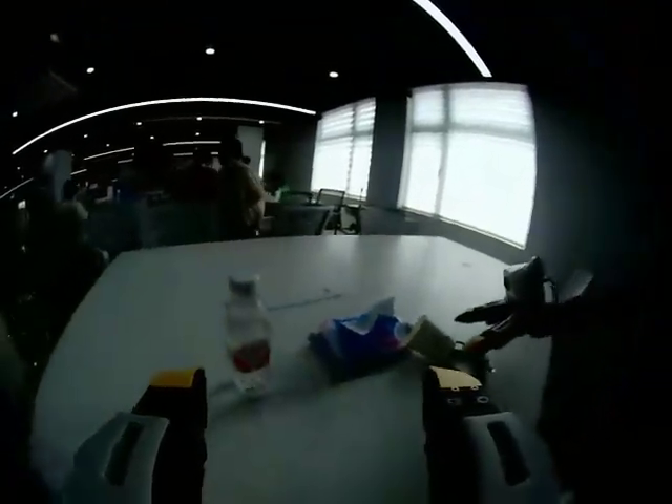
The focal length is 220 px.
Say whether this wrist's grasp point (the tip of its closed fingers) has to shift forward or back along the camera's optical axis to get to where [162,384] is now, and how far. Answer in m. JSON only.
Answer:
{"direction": "back", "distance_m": 0.056}

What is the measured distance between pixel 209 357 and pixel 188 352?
0.144ft

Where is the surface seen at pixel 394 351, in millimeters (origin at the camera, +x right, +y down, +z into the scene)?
(115, 149, 350)

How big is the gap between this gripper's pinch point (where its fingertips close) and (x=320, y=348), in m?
0.254

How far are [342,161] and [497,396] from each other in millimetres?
4048

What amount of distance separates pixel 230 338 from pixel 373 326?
0.223 meters

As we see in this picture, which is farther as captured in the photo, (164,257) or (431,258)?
(431,258)

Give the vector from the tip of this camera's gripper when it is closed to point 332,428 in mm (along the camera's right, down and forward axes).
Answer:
(9, 152, 96)

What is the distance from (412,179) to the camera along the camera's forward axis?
8.469ft

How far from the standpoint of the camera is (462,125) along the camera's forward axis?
174.4cm

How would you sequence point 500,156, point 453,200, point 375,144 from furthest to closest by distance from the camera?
point 375,144 > point 453,200 > point 500,156

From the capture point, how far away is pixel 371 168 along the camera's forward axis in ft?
10.125

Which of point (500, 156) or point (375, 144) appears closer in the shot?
point (500, 156)

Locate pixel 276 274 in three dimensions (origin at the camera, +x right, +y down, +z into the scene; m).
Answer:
(-0.140, 0.028, 0.610)

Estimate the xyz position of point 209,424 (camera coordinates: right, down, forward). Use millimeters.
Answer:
(-148, 202, 197)

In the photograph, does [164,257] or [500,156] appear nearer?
[164,257]

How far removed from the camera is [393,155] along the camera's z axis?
2663 mm

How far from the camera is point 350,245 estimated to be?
90.1 centimetres

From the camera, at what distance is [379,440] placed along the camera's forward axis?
0.203 metres

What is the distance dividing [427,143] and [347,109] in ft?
6.435

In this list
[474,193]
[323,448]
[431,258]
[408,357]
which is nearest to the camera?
[323,448]

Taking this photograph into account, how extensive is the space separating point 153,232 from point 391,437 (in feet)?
4.242

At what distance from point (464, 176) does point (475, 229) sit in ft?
1.921

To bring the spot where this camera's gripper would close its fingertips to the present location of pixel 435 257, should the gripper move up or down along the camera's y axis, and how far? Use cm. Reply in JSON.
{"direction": "up", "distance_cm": 7.8}

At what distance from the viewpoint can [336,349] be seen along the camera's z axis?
34.6 centimetres

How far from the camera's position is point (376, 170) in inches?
118.31

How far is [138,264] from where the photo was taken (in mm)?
586
